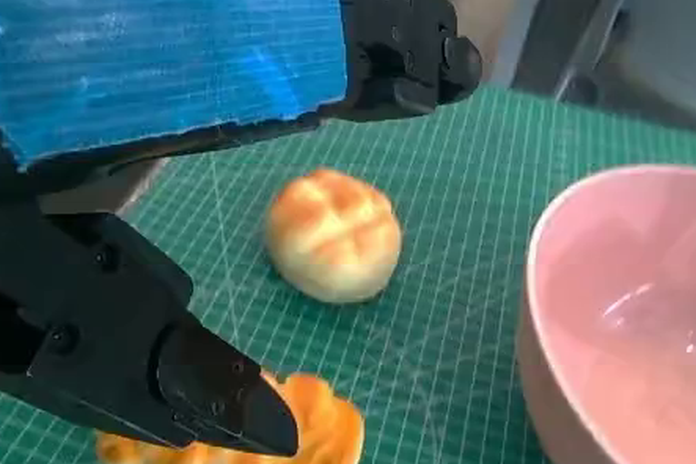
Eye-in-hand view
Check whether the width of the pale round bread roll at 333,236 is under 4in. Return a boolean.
true
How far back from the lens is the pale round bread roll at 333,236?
Its depth is about 32cm.
